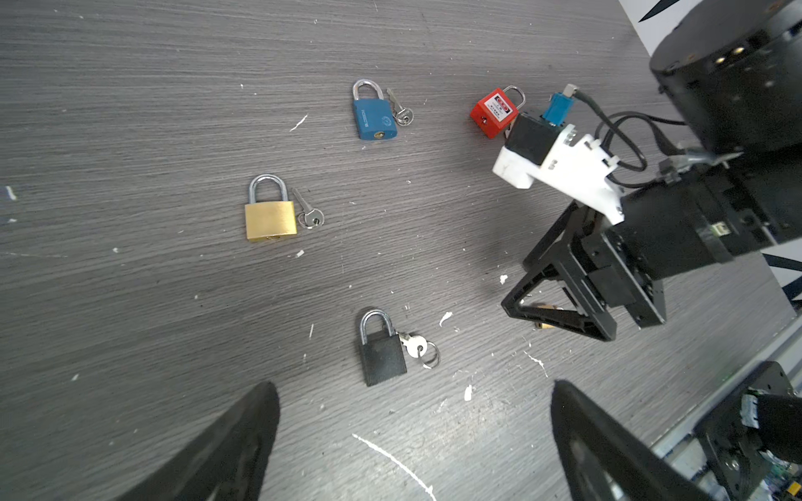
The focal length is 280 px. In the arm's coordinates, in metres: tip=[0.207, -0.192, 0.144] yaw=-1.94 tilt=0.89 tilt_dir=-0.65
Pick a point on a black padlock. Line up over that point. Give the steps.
Black padlock: pixel (382, 362)
Where the gripper would land: (351, 377)
Offset right in the picture ~ 0.021 m
Offset up in the picture ~ 0.010 m
Picture right, in the arm's axes = (cos(yaw), sin(yaw)) = (cos(-1.94), sin(-1.94)) = (-0.361, -0.933)
Picture up, in the arm's axes = (-sin(yaw), cos(yaw)) = (0.933, -0.361)
Move = offset right * picture right + offset up * picture up = 0.021 * (-0.361, -0.933) + 0.010 * (0.933, -0.361) = (0.002, -0.023) m
Target = tip + move = (0.207, -0.192) + (0.002, -0.023) = (0.209, -0.215) m
Length of the move = sqrt(0.002**2 + (-0.023)**2) = 0.023 m
Already lined up (within 0.02 m)? 0.023 >= 0.02, so no
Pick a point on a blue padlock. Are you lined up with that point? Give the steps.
Blue padlock: pixel (371, 110)
Where the gripper would land: (351, 377)
Offset right in the picture ~ 0.001 m
Offset up in the picture ~ 0.225 m
Picture right, in the arm's axes = (cos(yaw), sin(yaw)) = (cos(-1.94), sin(-1.94)) = (-0.361, -0.933)
Picture up, in the arm's axes = (-sin(yaw), cos(yaw)) = (0.933, -0.361)
Move = offset right * picture right + offset up * picture up = 0.001 * (-0.361, -0.933) + 0.225 * (0.933, -0.361) = (0.210, -0.082) m
Target = tip + move = (0.207, -0.192) + (0.210, -0.082) = (0.417, -0.274) m
Length of the move = sqrt(0.210**2 + (-0.082)**2) = 0.225 m
Lined up (within 0.02 m)? 0.225 >= 0.02, so no
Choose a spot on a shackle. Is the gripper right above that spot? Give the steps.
Shackle: pixel (260, 178)
Where the gripper would land: (351, 377)
Offset right in the picture ~ -0.085 m
Offset up in the picture ~ 0.142 m
Picture right, in the arm's axes = (cos(yaw), sin(yaw)) = (cos(-1.94), sin(-1.94)) = (-0.361, -0.933)
Picture up, in the arm's axes = (-sin(yaw), cos(yaw)) = (0.933, -0.361)
Move = offset right * picture right + offset up * picture up = -0.085 * (-0.361, -0.933) + 0.142 * (0.933, -0.361) = (0.163, 0.028) m
Target = tip + move = (0.207, -0.192) + (0.163, 0.028) = (0.370, -0.164) m
Length of the move = sqrt(0.163**2 + 0.028**2) = 0.165 m
Lined up (within 0.02 m)? 0.165 >= 0.02, so no
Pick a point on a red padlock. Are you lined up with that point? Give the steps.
Red padlock: pixel (494, 113)
Where the gripper would land: (351, 377)
Offset right in the picture ~ 0.140 m
Offset up in the picture ~ 0.256 m
Picture right, in the arm's axes = (cos(yaw), sin(yaw)) = (cos(-1.94), sin(-1.94)) = (-0.361, -0.933)
Picture up, in the arm's axes = (-sin(yaw), cos(yaw)) = (0.933, -0.361)
Move = offset right * picture right + offset up * picture up = 0.140 * (-0.361, -0.933) + 0.256 * (0.933, -0.361) = (0.188, -0.223) m
Target = tip + move = (0.207, -0.192) + (0.188, -0.223) = (0.395, -0.415) m
Length of the move = sqrt(0.188**2 + (-0.223)**2) = 0.292 m
Lined up (within 0.02 m)? 0.292 >= 0.02, so no
